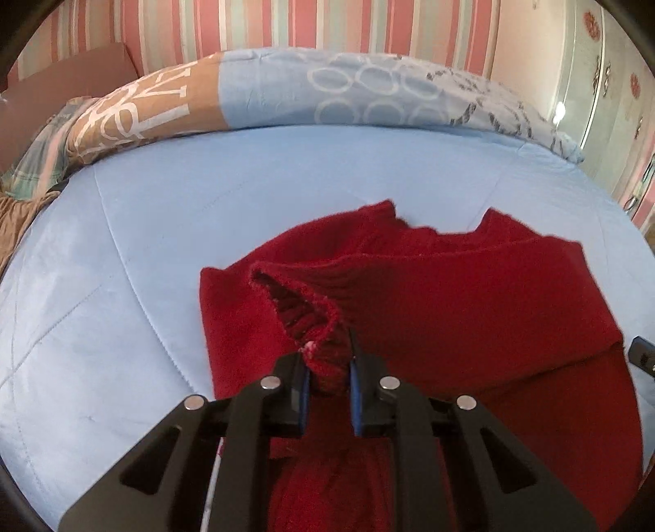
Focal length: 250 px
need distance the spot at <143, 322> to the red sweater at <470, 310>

roughly 9.9 inches

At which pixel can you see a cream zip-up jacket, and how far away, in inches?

The camera can't see the cream zip-up jacket from here.

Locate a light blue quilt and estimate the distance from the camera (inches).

<122, 254>, 8.7 inches

